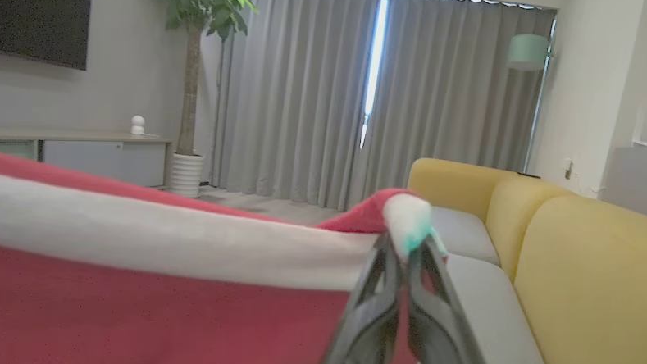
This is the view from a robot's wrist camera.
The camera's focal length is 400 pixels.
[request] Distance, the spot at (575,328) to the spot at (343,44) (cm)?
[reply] 344.1 centimetres
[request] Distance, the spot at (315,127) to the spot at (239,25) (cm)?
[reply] 106.6 centimetres
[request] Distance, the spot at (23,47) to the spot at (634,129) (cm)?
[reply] 296.0 centimetres
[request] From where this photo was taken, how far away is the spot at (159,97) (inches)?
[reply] 136.1 inches
